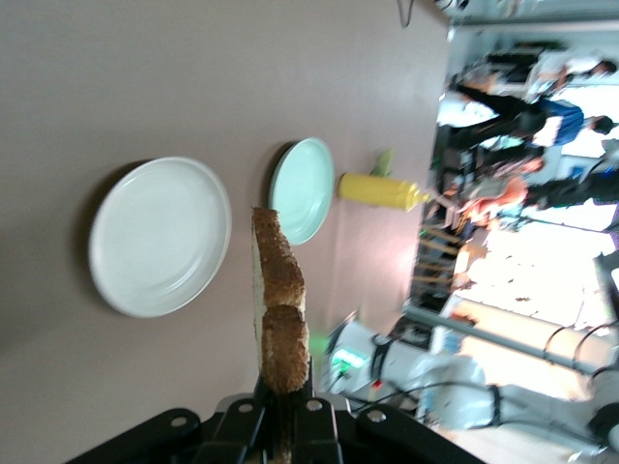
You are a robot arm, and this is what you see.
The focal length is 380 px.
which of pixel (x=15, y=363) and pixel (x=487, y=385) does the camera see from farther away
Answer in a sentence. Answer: Pixel (x=487, y=385) is the more distant one.
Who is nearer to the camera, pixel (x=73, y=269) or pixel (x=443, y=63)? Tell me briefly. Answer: Pixel (x=73, y=269), it seems.
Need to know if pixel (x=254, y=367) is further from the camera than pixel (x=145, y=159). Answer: yes
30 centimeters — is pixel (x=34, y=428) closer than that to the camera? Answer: no
